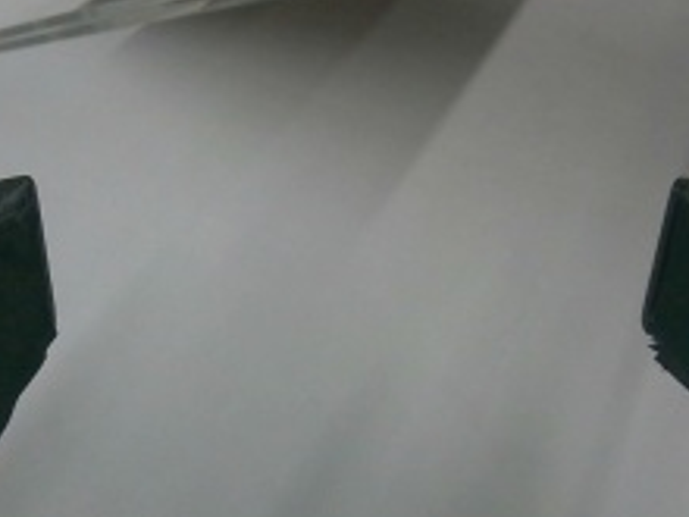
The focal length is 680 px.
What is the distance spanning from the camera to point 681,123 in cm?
21.0

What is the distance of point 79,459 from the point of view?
141 millimetres

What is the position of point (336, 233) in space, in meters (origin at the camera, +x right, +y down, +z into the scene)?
(-0.002, -0.007, 0.182)

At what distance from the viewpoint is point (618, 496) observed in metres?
0.138

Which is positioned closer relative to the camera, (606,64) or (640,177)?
(640,177)

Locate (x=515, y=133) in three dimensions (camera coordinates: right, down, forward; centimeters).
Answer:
(5.1, -3.8, 20.7)

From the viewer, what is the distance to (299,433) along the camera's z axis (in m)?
0.145

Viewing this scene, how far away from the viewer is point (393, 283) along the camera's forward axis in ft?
0.562

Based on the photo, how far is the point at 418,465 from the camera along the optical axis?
0.142 m

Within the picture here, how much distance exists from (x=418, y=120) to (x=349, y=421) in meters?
0.103

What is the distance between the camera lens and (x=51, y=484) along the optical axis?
13.7 cm

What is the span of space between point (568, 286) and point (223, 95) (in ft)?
0.401

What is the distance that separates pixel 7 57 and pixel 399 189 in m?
0.152

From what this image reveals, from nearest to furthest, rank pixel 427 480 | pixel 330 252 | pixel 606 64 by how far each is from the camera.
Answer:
pixel 427 480
pixel 330 252
pixel 606 64

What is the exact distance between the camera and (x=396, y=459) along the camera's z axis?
0.142 m

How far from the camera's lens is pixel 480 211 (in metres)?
0.187

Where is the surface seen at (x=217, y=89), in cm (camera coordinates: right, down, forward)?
(-4.2, -5.6, 22.2)

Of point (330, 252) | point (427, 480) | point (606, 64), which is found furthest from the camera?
point (606, 64)

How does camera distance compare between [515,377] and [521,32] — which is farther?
[521,32]

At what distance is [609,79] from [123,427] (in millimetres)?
182

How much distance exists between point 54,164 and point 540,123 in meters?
0.148

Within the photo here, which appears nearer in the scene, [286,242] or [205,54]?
[286,242]

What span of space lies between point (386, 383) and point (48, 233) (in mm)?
101
